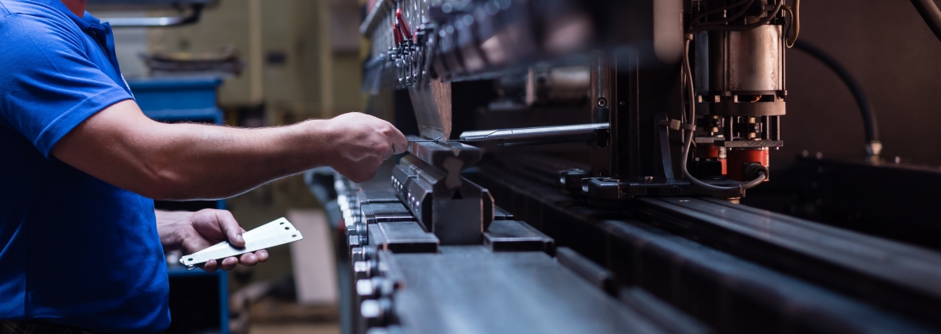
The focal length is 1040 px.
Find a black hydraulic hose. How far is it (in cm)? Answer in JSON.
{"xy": [853, 89], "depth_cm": 188.6}
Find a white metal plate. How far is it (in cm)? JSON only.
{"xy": [251, 242], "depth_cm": 125.9}
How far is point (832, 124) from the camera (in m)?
2.122
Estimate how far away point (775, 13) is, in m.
1.193
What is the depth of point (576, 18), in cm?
87.6
